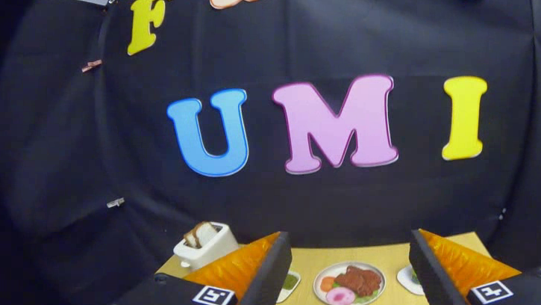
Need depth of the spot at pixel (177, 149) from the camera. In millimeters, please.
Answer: 913 mm
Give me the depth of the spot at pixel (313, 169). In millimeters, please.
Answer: 778 mm
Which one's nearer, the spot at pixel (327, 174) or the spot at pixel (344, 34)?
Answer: the spot at pixel (344, 34)
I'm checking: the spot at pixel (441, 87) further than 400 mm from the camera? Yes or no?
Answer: yes
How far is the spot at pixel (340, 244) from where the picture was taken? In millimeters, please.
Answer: 839 mm
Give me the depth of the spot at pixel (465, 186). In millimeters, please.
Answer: 650 mm
